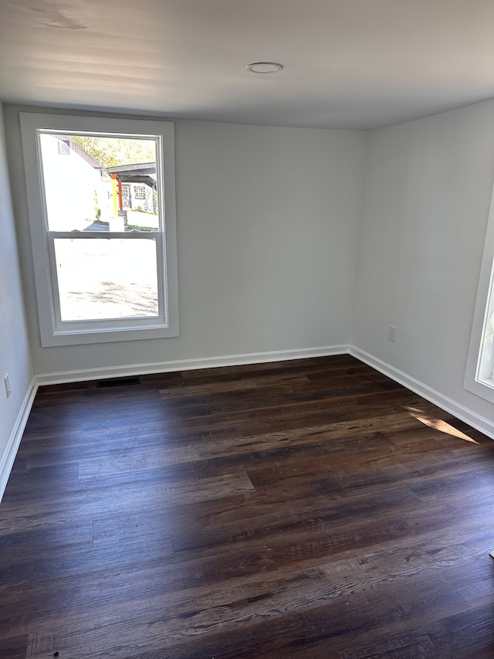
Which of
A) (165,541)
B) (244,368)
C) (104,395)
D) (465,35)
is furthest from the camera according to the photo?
(244,368)

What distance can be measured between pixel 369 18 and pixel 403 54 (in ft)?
1.61

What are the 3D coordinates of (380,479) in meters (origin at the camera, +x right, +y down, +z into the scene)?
(0.78, 0.87, 2.62)

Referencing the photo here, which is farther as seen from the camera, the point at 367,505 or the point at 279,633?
the point at 367,505

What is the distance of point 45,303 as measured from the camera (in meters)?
3.67

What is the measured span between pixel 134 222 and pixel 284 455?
231 centimetres

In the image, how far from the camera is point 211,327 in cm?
424

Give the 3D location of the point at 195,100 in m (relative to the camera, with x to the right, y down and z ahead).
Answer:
(-0.34, -1.53, 2.99)

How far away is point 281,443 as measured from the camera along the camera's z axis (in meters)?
2.99

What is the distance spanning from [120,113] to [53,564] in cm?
312

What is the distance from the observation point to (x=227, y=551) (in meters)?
2.04

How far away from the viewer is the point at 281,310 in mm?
4438

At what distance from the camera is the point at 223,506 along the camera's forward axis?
235 centimetres

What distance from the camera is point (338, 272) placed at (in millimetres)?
4539

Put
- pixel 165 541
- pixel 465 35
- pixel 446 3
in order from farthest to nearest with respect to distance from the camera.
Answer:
pixel 165 541, pixel 465 35, pixel 446 3

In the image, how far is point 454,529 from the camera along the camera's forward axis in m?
2.21

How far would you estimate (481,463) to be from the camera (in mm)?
2773

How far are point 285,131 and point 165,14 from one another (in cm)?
262

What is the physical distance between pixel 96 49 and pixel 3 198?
1.52m

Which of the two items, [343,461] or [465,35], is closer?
[465,35]

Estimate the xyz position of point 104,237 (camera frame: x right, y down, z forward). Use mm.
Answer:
(-1194, -770, 3764)

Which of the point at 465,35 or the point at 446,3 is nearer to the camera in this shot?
the point at 446,3

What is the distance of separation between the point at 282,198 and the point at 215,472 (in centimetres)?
260
